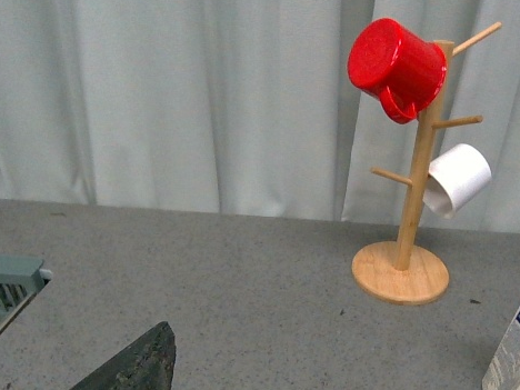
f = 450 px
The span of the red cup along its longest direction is 9.2 cm.
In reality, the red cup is 6.5 cm wide.
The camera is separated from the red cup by 39.3 cm.
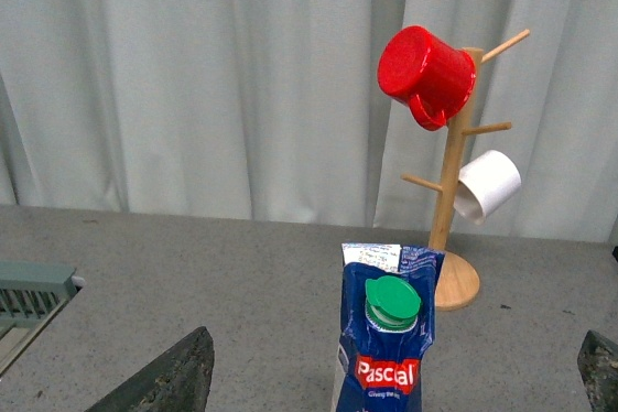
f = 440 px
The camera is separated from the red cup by 38.8 cm.
